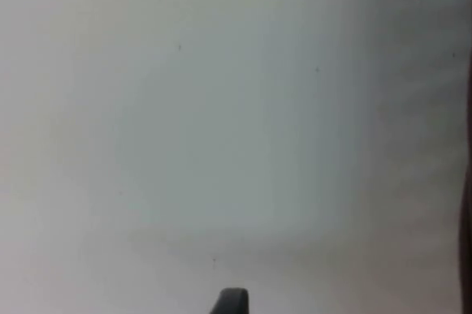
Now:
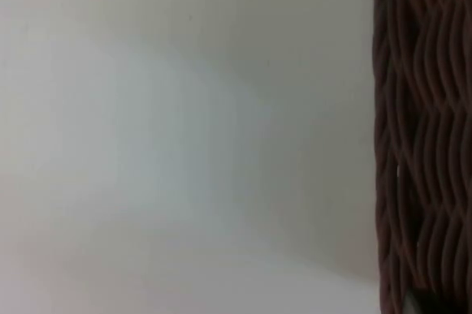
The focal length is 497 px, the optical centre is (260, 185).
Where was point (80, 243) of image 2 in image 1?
out of view
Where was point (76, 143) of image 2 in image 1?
[87, 277]
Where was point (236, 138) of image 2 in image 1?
[304, 204]
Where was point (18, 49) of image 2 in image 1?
out of view
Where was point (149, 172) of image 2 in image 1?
[194, 292]
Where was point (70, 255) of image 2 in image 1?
out of view
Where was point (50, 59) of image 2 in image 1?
[24, 173]
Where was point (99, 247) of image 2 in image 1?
out of view
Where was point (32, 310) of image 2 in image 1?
out of view
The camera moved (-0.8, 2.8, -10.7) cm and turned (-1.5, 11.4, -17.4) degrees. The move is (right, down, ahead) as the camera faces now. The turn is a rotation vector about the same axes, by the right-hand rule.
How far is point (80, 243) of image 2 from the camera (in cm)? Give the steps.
In image 1: out of view, so can't triangulate
Estimated depth ≈ 28.7 cm
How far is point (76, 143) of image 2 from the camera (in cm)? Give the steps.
In image 1: (87, 277)
Lens distortion: small
Corrected for the turn = (87, 277) rotated by (1.5, -11.4, 17.4) degrees = (-52, 195)
Shift in x = -52 - 76 = -128 px
Pixels from centre = -52 - 260 = -312 px
Depth = (focal length * move right - pixels from centre * move ahead) / shift = (497 * (-0.8) - (-312) * (-10.7)) / (-128) = (-397.6 - 3338.4) / (-128) = -3736 / (-128) = 29.2 cm
